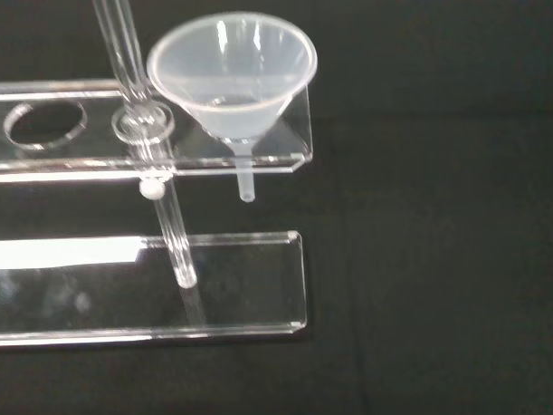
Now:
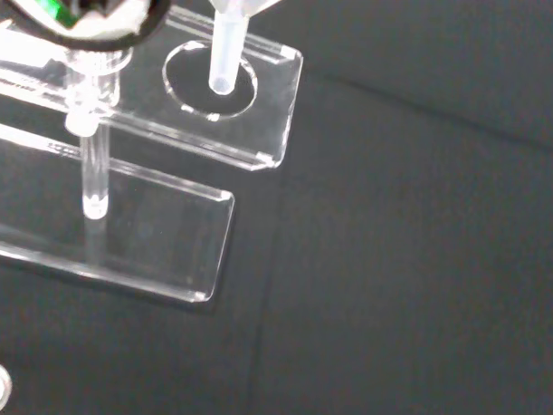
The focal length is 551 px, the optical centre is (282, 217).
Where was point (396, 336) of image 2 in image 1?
[495, 311]
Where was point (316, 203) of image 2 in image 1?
[375, 218]
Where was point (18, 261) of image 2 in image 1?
[137, 342]
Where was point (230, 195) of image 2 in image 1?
[296, 233]
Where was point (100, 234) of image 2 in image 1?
[196, 298]
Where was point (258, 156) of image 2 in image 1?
[292, 158]
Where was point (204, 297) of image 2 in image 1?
[301, 324]
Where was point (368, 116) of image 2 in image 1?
[398, 132]
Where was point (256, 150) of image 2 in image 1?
[289, 154]
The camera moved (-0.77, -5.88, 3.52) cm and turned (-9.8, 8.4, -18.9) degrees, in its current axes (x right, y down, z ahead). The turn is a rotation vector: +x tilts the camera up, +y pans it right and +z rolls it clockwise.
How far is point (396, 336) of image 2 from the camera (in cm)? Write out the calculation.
Same point in image 1: (495, 311)
Lens distortion: small
Without the rotation = (495, 311) rotated by (9.8, -8.4, 18.9) degrees = (380, 262)
Parallax in y = 262 - 336 = -74 px
Pixels from centre = 262 - 217 = 45 px
Depth = (focal length · move down - pixels from centre · move ahead) / parallax = (551 · (-5.88) - 45 · 3.52) / (-74) = (-3239.88 - 158.4) / (-74) = -3398.28 / (-74) = 45.9 cm
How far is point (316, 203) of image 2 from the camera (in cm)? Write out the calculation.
Same point in image 1: (375, 218)
Lens distortion: small
Without the rotation = (375, 218) rotated by (9.8, -8.4, 18.9) degrees = (305, 142)
Parallax in y = 142 - 203 = -61 px
Pixels from centre = 142 - 217 = -75 px
Depth = (focal length · move down - pixels from centre · move ahead) / parallax = (551 · (-5.88) - (-75) · 3.52) / (-61) = (-3239.88 - (-264)) / (-61) = -2975.88 / (-61) = 48.8 cm
